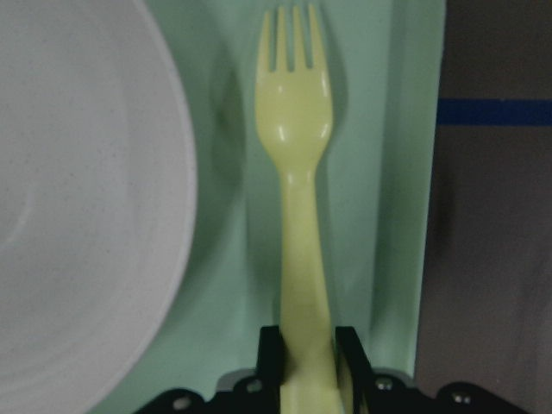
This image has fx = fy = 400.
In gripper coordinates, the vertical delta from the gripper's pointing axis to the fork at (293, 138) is 8 cm up.
